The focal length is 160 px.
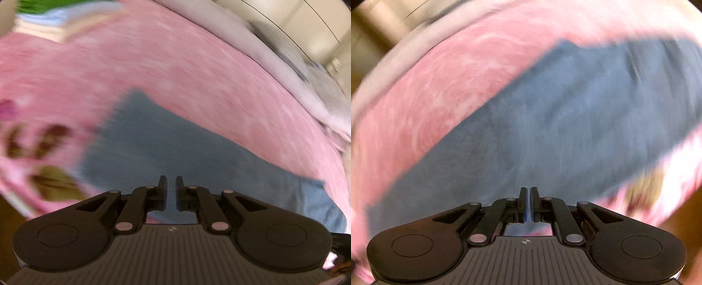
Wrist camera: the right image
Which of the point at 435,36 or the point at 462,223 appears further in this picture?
the point at 435,36

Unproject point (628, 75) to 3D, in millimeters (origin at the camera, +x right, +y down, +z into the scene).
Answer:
(168, -129, 215)

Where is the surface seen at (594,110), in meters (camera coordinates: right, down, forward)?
(0.092, -0.059, 0.210)

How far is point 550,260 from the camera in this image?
0.046 meters

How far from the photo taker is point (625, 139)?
0.184 m

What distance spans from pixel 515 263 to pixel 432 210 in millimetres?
247

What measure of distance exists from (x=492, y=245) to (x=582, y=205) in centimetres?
5.5

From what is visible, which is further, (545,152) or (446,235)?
(545,152)

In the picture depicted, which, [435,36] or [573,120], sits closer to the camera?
[573,120]

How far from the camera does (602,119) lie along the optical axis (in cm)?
20.3

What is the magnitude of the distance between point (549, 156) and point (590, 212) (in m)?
0.132

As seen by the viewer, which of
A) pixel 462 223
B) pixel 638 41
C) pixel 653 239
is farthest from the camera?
pixel 638 41

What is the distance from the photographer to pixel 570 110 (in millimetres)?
219

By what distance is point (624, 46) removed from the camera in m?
0.240

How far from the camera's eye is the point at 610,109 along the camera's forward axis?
0.204 metres

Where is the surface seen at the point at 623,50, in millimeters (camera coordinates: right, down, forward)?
(188, -201, 237)

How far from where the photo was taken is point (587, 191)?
18.0cm

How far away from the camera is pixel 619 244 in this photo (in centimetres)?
4.8

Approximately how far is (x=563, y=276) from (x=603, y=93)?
0.240m

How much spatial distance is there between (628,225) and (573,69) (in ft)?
0.828

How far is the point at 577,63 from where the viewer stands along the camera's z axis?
246mm

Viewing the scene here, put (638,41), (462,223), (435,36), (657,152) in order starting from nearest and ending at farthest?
(462,223) → (657,152) → (638,41) → (435,36)

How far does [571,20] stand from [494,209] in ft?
1.502
